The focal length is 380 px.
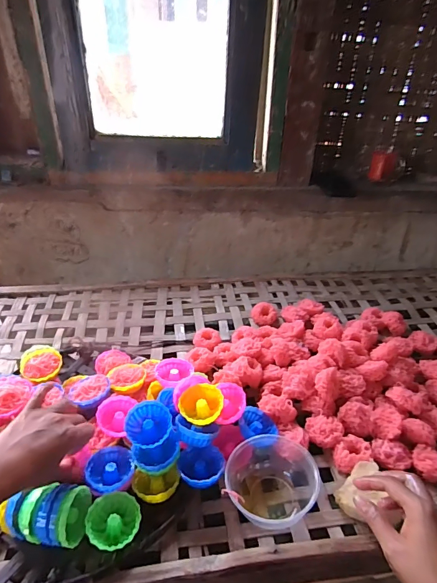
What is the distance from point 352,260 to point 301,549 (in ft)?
2.651

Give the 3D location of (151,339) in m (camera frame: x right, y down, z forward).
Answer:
(-0.132, 0.094, 0.761)

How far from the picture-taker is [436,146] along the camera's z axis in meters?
1.064

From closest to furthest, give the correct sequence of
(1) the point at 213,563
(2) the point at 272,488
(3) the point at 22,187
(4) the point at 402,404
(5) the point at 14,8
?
1. (1) the point at 213,563
2. (2) the point at 272,488
3. (4) the point at 402,404
4. (5) the point at 14,8
5. (3) the point at 22,187

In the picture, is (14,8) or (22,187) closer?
(14,8)

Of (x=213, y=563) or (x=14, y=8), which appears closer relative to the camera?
(x=213, y=563)

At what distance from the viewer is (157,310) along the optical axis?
82.7 centimetres

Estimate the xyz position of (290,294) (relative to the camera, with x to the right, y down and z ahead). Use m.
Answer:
(0.166, 0.008, 0.886)

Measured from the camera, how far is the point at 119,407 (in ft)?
1.854

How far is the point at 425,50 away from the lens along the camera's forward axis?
3.104 feet

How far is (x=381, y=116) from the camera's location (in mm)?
1025

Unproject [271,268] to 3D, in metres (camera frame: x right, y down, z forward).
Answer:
(0.147, -0.063, 1.074)

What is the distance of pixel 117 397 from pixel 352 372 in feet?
1.255

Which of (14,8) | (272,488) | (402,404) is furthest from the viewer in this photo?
(14,8)

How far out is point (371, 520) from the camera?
1.309 feet

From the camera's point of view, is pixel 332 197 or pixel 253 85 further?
pixel 332 197

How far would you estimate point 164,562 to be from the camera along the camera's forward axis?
0.435m

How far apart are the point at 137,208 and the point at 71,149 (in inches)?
7.98

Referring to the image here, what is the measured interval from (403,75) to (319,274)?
549 mm

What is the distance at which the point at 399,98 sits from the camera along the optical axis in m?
1.001

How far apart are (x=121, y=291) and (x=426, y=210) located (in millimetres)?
842

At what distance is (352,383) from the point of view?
2.051 feet

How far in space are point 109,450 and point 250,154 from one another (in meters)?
0.750
